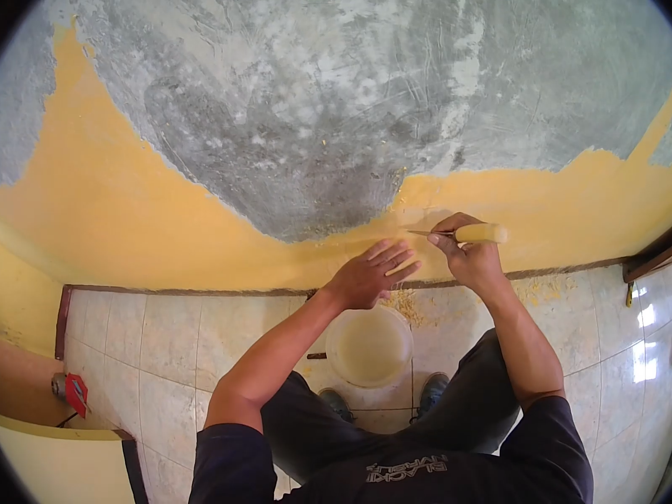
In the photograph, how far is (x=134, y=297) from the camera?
1035 millimetres

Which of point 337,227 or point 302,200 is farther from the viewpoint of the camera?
point 337,227

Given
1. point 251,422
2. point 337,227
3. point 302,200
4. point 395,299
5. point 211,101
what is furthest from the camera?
point 395,299

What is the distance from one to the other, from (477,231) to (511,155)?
4.97 inches

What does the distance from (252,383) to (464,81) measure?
43.6 centimetres

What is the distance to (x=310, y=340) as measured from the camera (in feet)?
1.296

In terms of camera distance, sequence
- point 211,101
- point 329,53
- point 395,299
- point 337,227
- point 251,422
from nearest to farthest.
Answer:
point 329,53 → point 211,101 → point 251,422 → point 337,227 → point 395,299

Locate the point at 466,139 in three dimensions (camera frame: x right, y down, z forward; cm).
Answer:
(14.5, -12.8, 24.4)

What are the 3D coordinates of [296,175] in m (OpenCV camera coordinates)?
(-0.051, -0.098, 0.318)

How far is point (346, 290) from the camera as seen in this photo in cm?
42.7

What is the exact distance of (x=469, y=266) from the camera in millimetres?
292

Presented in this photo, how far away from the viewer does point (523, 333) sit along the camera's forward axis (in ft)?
0.895

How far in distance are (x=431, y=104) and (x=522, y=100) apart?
0.104 meters

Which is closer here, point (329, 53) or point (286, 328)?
point (329, 53)

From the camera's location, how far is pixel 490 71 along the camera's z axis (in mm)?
160

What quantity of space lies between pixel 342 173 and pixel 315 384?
66.4 centimetres

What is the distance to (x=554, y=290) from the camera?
689 millimetres

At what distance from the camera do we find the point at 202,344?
0.875 metres

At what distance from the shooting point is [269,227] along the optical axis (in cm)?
44.1

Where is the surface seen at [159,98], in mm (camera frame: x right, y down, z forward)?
(-183, -157, 183)

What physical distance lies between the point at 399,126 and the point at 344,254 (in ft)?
1.109

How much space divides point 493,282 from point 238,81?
1.192ft
